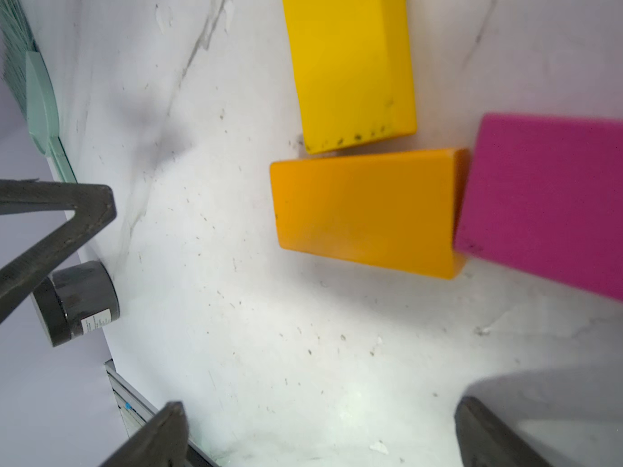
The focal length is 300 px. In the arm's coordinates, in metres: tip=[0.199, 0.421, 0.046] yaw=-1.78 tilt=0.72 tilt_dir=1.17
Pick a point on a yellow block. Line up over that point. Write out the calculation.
Yellow block: pixel (351, 57)
Spot straight below the gripper: (373, 363)
Error right in the image ≈ -0.004 m
Error up in the image ≈ 0.095 m
Image right, in the arm's axes = (cos(yaw), sin(yaw)) = (cos(-1.78), sin(-1.78)) = (-0.208, -0.978)
Image up, in the arm's axes = (-sin(yaw), cos(yaw)) = (0.978, -0.208)
Move = error right · image right + error up · image up = -0.004 · (-0.208, -0.978) + 0.095 · (0.978, -0.208) = (0.094, -0.016) m
Goal = tip + move = (0.199, 0.421) + (0.094, -0.016) = (0.293, 0.405) m
Length of the move = √(0.094² + (-0.016)²) = 0.095 m
Lined up before the move (within 0.02 m)? 0.095 ≥ 0.02, so no
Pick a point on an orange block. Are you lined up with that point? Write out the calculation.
Orange block: pixel (364, 213)
Spot straight below the gripper: (373, 363)
Error right in the image ≈ 0.003 m
Error up in the image ≈ 0.059 m
Image right, in the arm's axes = (cos(yaw), sin(yaw)) = (cos(-1.78), sin(-1.78)) = (-0.208, -0.978)
Image up, in the arm's axes = (-sin(yaw), cos(yaw)) = (0.978, -0.208)
Move = error right · image right + error up · image up = 0.003 · (-0.208, -0.978) + 0.059 · (0.978, -0.208) = (0.057, -0.015) m
Goal = tip + move = (0.199, 0.421) + (0.057, -0.015) = (0.256, 0.406) m
Length of the move = √(0.057² + (-0.015)²) = 0.059 m
Lined up (within 0.02 m)? 0.059 ≥ 0.02, so no
